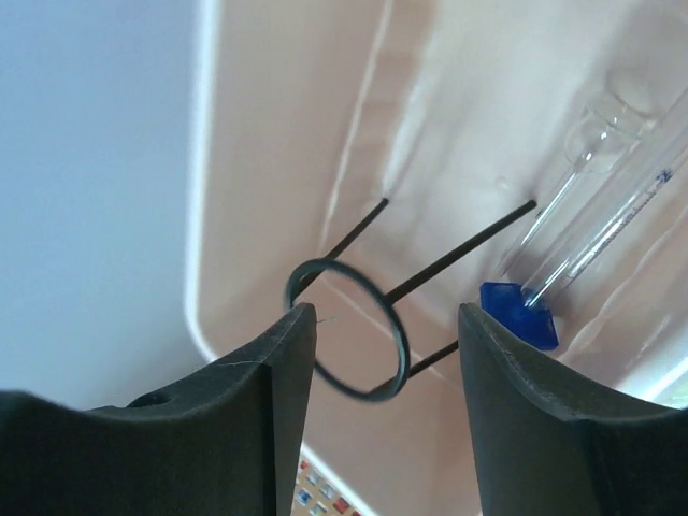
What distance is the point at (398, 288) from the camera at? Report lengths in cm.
Approximately 34.3 centimeters.
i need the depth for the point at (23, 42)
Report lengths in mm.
Approximately 243 millimeters.
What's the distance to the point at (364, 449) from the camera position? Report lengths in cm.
Approximately 27.4 centimeters.
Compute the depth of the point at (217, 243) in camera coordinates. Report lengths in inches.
Approximately 10.6 inches.
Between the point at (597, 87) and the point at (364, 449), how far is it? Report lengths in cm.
Approximately 23.6 centimeters.
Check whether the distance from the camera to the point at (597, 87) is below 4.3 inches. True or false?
False.
